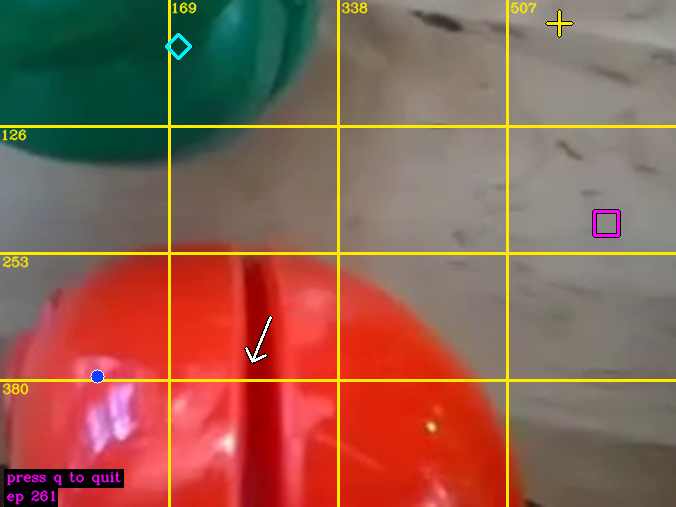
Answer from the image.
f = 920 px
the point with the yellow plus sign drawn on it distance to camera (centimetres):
11.2
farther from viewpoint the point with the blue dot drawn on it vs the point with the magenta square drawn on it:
point with the magenta square drawn on it
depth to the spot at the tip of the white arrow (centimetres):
7.8
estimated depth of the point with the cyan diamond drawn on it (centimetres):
7.1
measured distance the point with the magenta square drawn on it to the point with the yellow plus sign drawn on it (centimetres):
2.3
